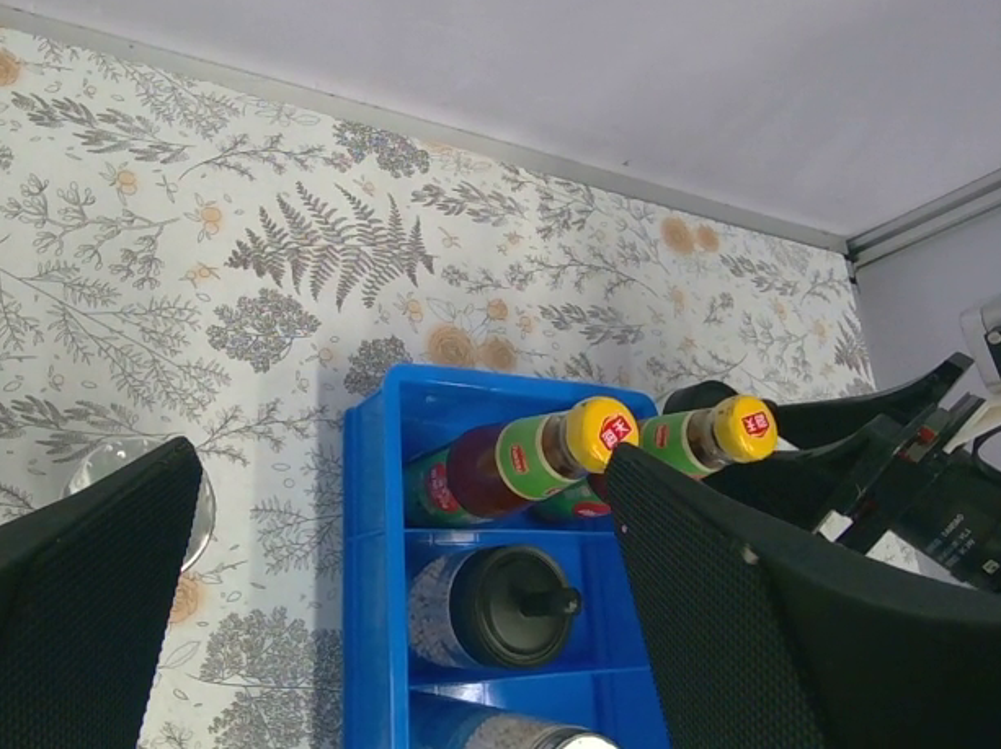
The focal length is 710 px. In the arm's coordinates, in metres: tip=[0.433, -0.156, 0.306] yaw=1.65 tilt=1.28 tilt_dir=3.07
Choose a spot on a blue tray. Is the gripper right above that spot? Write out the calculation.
Blue tray: at (591, 691)
Spot straight below the gripper: (186, 566)
Offset right in the image: about 0.274 m
Offset up in the image: about -0.073 m
Image right, in the arm's axes = (cos(yaw), sin(yaw)) = (cos(1.65), sin(1.65)) = (-0.079, 0.997)
Image up, in the arm's axes = (-sin(yaw), cos(yaw)) = (-0.997, -0.079)
Move = offset right * image right + offset up * image up = 0.274 * (-0.079, 0.997) + (-0.073) * (-0.997, -0.079) = (0.051, 0.279) m
Goal = tip + move = (0.433, -0.156) + (0.051, 0.279) = (0.484, 0.123) m
Distance to move = sqrt(0.051^2 + 0.279^2) = 0.284 m
Lined up (within 0.02 m)? 0.284 >= 0.02, so no
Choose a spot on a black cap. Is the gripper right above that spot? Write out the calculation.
Black cap: at (515, 601)
Spot straight below the gripper: (186, 566)
Offset right in the image: about 0.143 m
Offset up in the image: about -0.020 m
Image right, in the arm's axes = (cos(yaw), sin(yaw)) = (cos(1.65), sin(1.65)) = (-0.079, 0.997)
Image up, in the arm's axes = (-sin(yaw), cos(yaw)) = (-0.997, -0.079)
Move = offset right * image right + offset up * image up = 0.143 * (-0.079, 0.997) + (-0.020) * (-0.997, -0.079) = (0.009, 0.144) m
Goal = tip + move = (0.433, -0.156) + (0.009, 0.144) = (0.442, -0.012) m
Distance to move = sqrt(0.009^2 + 0.144^2) = 0.144 m
Lined up (within 0.02 m)? 0.144 >= 0.02, so no
